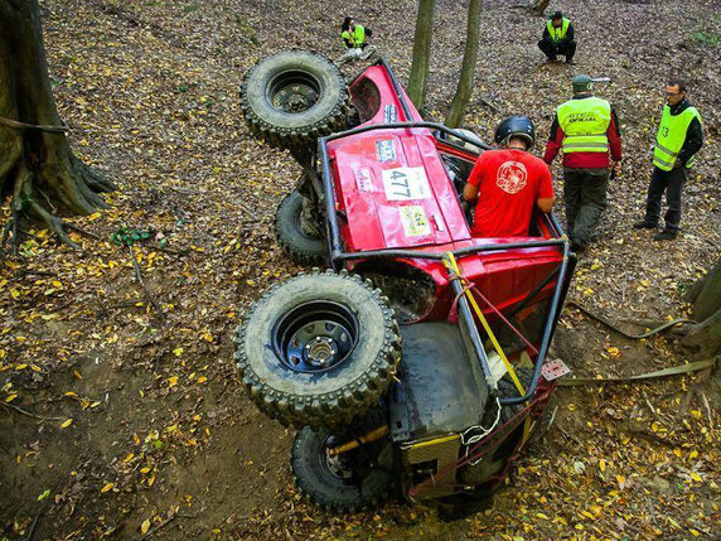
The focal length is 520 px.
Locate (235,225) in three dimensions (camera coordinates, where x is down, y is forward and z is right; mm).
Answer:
(-577, 6959, -1533)

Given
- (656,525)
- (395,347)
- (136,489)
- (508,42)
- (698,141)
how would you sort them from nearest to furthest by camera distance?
(395,347)
(656,525)
(136,489)
(698,141)
(508,42)

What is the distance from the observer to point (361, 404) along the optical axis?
2983 millimetres

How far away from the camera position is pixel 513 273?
3859 millimetres

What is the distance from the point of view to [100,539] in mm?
4243

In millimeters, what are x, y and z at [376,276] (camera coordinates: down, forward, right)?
(52, 4245, 152)

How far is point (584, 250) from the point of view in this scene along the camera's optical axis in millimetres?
6284

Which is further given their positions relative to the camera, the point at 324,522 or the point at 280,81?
the point at 280,81

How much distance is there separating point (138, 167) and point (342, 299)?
5.42 meters

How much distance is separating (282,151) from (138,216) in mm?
2855

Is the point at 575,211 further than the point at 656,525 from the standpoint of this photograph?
Yes

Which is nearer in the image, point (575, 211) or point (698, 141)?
point (698, 141)

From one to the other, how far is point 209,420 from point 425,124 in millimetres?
3337

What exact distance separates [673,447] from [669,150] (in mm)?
3402

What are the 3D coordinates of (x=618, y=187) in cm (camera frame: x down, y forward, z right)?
(-131, 756, 405)

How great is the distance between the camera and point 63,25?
33.8 ft

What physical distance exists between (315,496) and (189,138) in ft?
20.5

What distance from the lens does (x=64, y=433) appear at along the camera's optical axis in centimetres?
476

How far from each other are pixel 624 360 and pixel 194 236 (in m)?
5.09

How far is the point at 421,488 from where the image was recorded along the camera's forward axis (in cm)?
340

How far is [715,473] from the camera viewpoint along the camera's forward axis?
3936 millimetres

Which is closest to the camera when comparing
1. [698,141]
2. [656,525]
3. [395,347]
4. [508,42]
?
[395,347]

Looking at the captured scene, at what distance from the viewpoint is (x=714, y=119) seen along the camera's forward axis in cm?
853
